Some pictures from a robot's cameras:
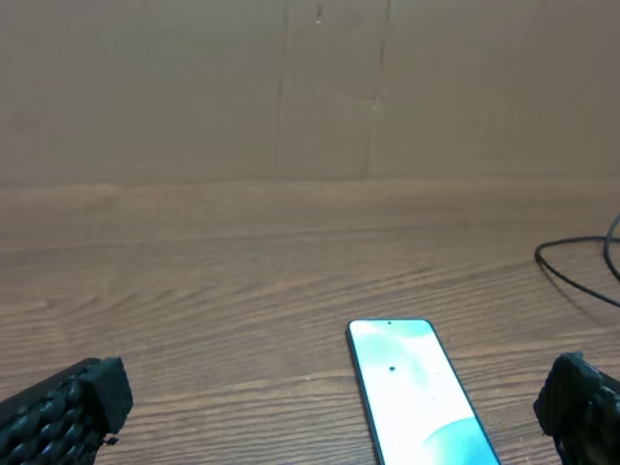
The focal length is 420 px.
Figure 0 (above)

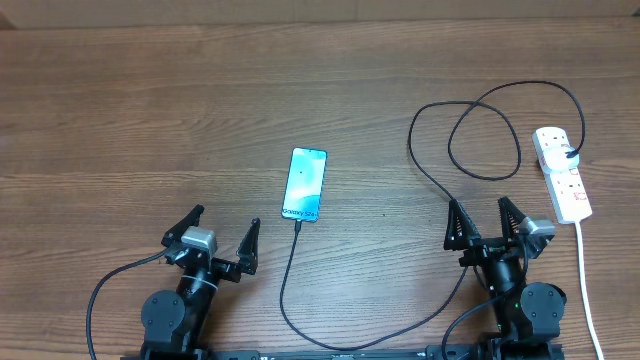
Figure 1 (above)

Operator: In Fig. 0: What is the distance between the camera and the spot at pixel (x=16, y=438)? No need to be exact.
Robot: roughly 7 centimeters
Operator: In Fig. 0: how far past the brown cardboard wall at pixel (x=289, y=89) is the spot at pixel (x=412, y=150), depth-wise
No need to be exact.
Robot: roughly 9 centimeters
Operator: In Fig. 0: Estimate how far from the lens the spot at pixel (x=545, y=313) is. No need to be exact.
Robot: roughly 41 centimeters
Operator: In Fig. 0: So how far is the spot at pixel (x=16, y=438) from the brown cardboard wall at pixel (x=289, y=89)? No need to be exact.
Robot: roughly 56 centimeters
